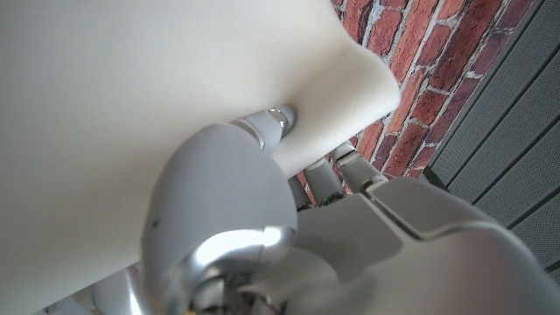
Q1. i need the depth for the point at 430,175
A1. 154.1cm

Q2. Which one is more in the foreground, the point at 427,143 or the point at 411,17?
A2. the point at 411,17

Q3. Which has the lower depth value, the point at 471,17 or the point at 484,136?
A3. the point at 471,17

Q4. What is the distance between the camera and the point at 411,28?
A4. 44.9cm

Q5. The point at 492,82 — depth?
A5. 113.2cm

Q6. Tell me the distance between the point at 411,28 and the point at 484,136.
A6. 118.1cm

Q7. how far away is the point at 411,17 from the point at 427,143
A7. 34.7cm

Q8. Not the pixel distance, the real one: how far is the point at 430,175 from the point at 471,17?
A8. 140.5cm

